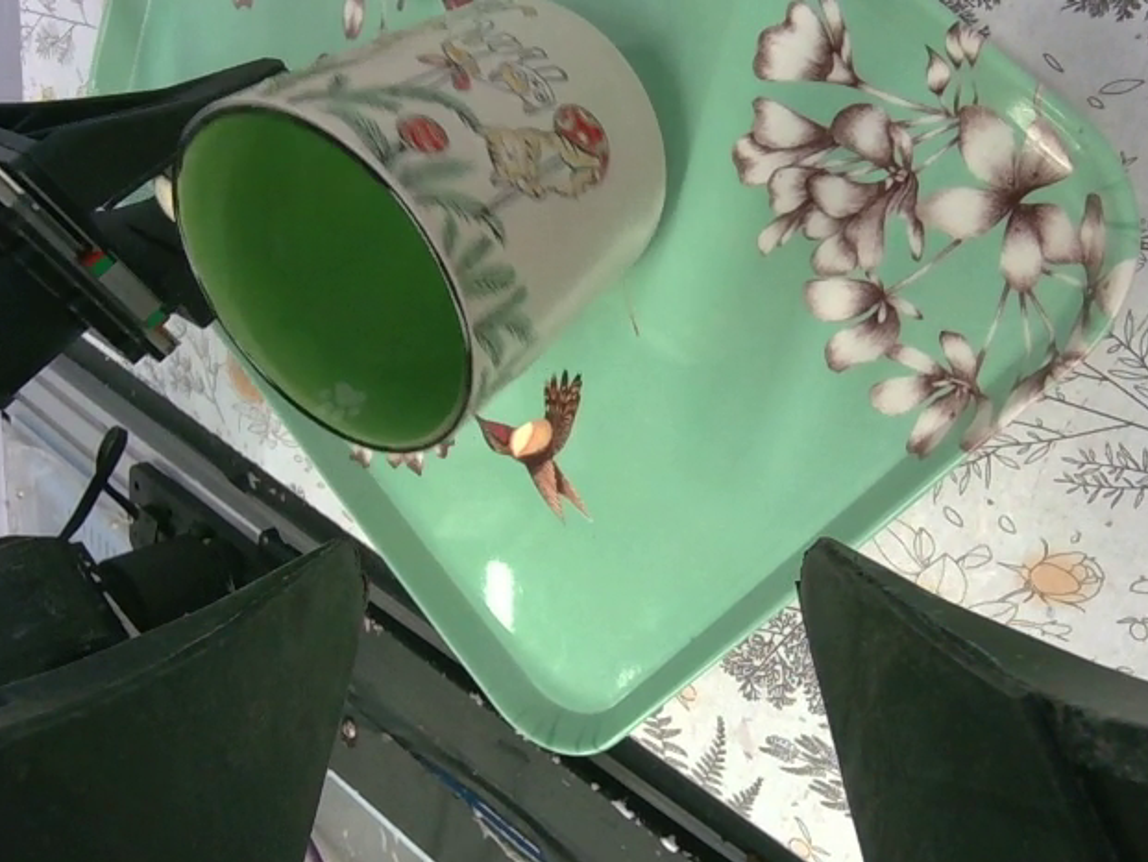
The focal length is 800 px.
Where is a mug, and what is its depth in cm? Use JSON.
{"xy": [416, 198], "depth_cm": 18.3}
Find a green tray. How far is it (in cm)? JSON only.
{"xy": [747, 452], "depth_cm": 28.3}
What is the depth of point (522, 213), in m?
0.21
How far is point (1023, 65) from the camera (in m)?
0.21
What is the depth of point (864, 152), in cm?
24.0
